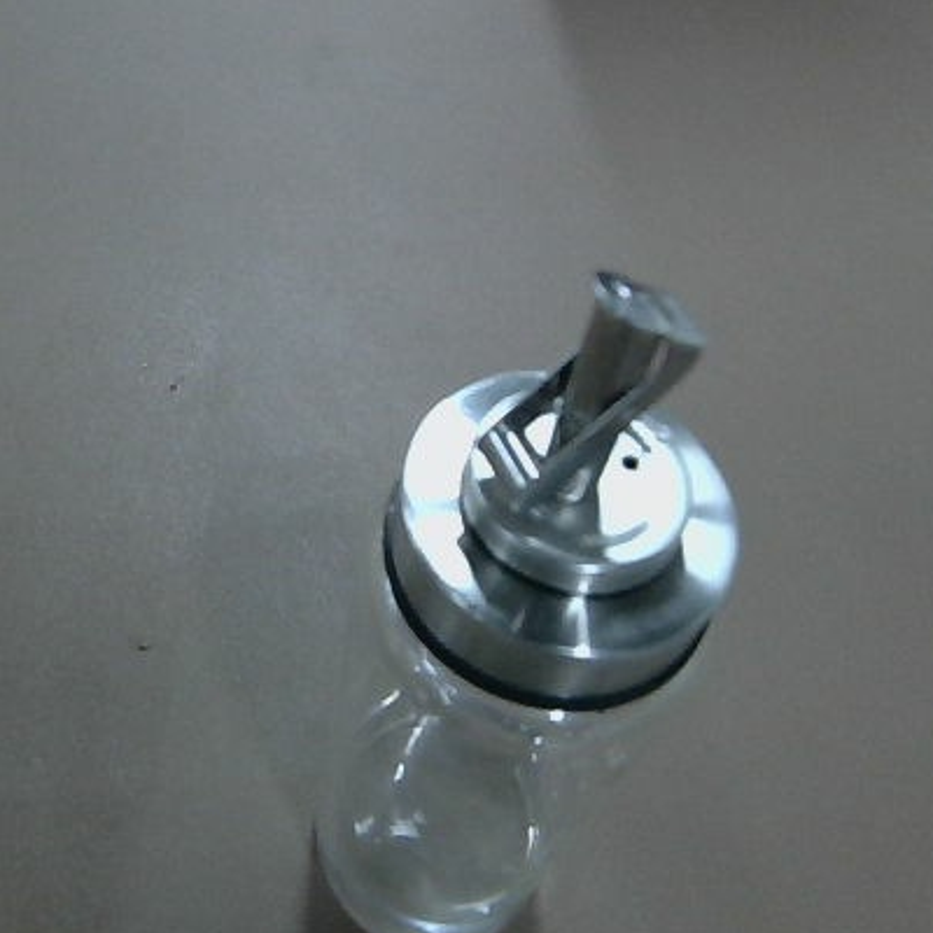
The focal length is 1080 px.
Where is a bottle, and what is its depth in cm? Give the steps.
Location: (558, 544)
Edges: (385, 570), (688, 671)
Apparent size = sqrt((688 - 385)**2 + (671 - 570)**2) = 319 px
True size ~ 4.6 cm
Distance from the camera = focal length * true size / apparent size = 1080 * 4.6 / 319 = 15.6 cm
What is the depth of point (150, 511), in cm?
34.1
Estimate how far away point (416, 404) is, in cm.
37.6
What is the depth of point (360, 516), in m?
0.346
